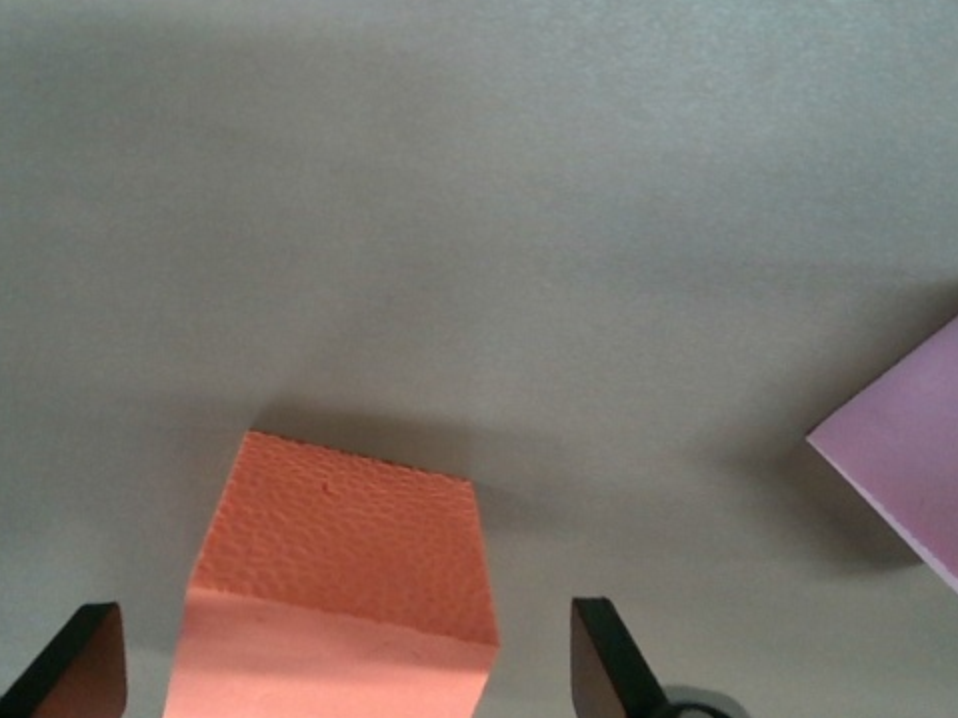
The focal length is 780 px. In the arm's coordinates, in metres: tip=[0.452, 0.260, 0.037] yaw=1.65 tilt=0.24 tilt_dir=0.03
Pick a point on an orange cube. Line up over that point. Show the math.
Orange cube: at (331, 631)
Going straight down, the gripper lands at: (347, 614)
Gap right in the image ~ -0.001 m
Gap up in the image ~ 0.011 m (measured parallel to the ground, though from here the point appears below the landing spot)
Image right, in the arm's axes = (cos(yaw), sin(yaw)) = (cos(1.65), sin(1.65)) = (-0.079, 0.997)
Image up, in the arm's axes = (-sin(yaw), cos(yaw)) = (-0.997, -0.079)
Move = gap right * image right + gap up * image up = -0.001 * (-0.079, 0.997) + 0.011 * (-0.997, -0.079) = (-0.011, -0.002) m
New position = tip + move = (0.452, 0.260) + (-0.011, -0.002) = (0.441, 0.258) m
Length of the move = sqrt((-0.011)**2 + (-0.002)**2) = 0.011 m
Lined up to begin with (within 0.02 m)? 0.011 < 0.02, so yes
